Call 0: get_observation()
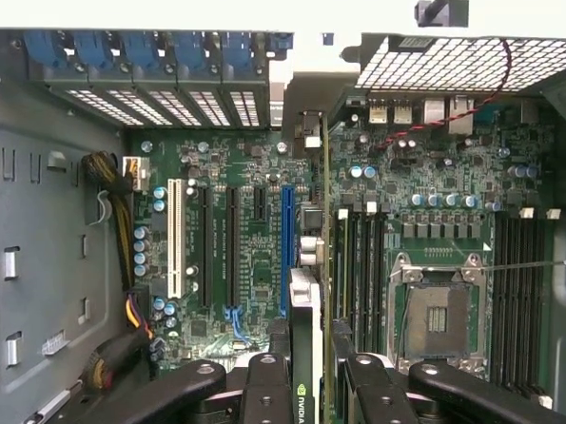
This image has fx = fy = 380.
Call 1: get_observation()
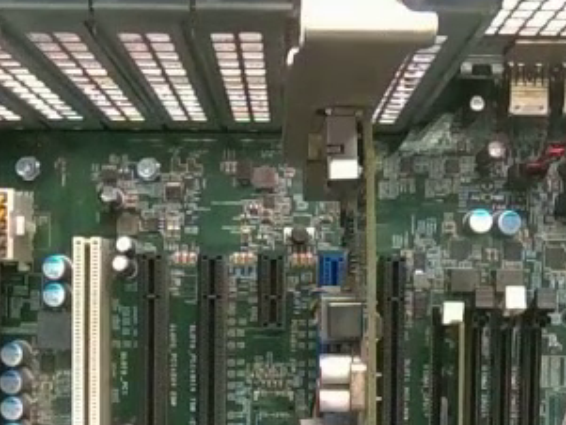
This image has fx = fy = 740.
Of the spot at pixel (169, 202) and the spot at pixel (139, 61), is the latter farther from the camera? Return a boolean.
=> false
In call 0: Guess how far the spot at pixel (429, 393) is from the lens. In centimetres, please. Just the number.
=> 9.3
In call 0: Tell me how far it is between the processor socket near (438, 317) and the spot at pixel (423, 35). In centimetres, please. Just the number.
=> 21.8
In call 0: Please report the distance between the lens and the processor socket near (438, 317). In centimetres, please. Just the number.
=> 28.2
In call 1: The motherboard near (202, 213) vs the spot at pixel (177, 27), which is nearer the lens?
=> spot at pixel (177, 27)
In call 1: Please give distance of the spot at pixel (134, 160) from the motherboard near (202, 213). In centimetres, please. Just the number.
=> 3.0
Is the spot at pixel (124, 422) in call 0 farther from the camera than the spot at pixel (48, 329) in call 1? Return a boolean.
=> false
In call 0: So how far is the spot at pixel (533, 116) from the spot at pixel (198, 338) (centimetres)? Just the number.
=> 28.8
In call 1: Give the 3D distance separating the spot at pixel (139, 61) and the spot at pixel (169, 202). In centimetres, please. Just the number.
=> 7.8
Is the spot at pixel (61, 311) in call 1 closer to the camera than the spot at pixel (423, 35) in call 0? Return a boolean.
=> false
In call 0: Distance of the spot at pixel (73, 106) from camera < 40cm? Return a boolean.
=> true
